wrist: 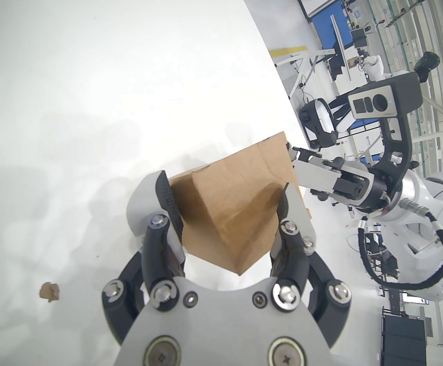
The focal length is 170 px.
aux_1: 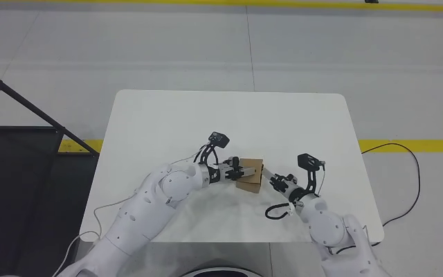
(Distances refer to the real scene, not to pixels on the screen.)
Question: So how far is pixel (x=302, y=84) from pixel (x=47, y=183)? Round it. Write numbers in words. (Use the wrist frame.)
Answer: Three hundred seven centimetres.

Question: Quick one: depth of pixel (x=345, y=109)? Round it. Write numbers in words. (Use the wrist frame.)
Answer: Two hundred seventeen centimetres.

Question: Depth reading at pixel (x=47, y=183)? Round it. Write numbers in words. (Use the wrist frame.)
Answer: Eleven centimetres.

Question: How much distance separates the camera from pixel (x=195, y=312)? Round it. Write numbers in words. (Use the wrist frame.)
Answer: Five centimetres.

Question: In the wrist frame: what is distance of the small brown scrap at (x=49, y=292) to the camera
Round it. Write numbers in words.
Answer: Ten centimetres.

